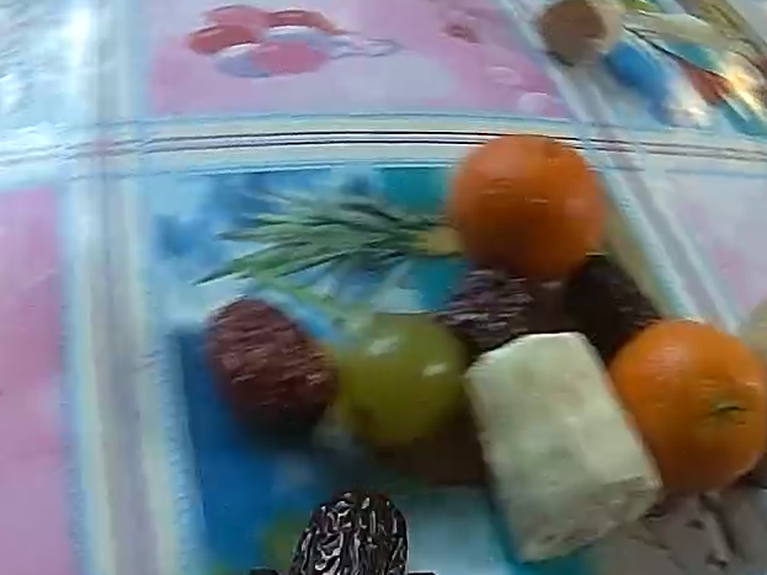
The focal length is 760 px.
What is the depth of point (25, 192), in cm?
16.5
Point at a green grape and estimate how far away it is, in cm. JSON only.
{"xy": [400, 368], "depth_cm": 13.8}
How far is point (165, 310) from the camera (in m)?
0.16
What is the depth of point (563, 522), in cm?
12.8
